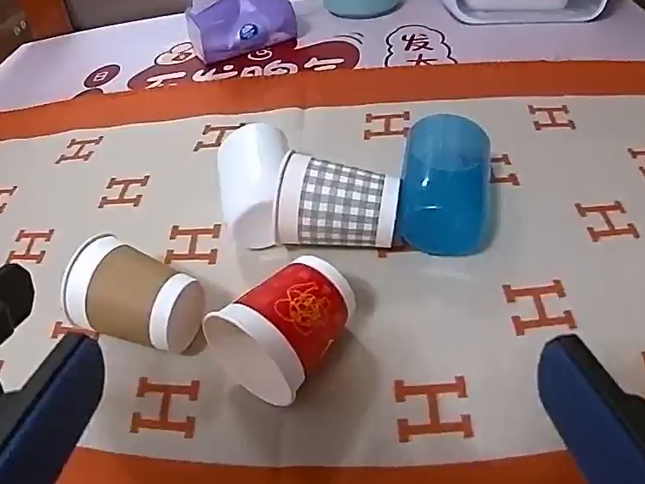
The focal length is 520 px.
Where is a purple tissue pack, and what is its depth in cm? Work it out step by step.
Location: (246, 22)
Edge pixels: (189, 39), (292, 7)
Apparent span = √((292 - 189)² + (39 - 7)²) = 108 px
Physical span ≈ 14.2 cm
Depth = focal length × physical span / apparent span = 520 × 14.2 / 108 = 68.4 cm
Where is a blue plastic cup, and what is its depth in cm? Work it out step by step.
Location: (444, 182)
Edge pixels: (401, 182), (488, 187)
Apparent span = √((488 - 401)² + (187 - 182)²) = 87 px
Physical span ≈ 6.4 cm
Depth = focal length × physical span / apparent span = 520 × 6.4 / 87 = 38.3 cm
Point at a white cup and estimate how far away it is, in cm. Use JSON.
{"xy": [251, 159], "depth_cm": 40.0}
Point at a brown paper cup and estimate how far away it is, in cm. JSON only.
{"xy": [115, 289], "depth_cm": 31.6}
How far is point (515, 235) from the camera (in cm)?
38.5
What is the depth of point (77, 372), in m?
0.095
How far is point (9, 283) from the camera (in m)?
0.137
